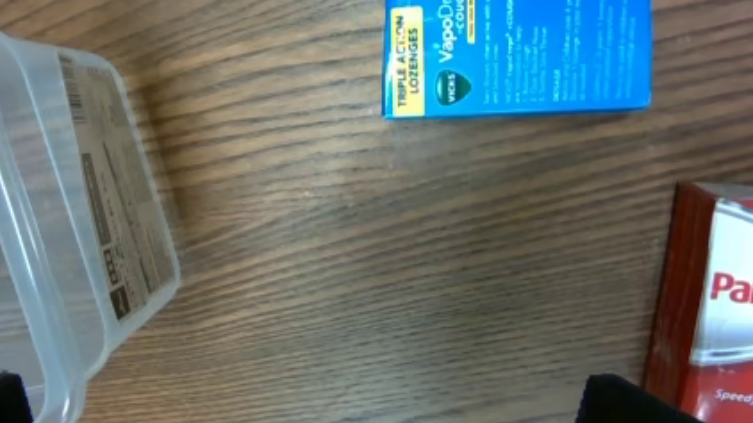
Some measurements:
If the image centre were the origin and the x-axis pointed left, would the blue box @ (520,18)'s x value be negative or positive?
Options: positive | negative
negative
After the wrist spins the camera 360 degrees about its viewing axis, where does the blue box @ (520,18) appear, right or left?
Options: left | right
right
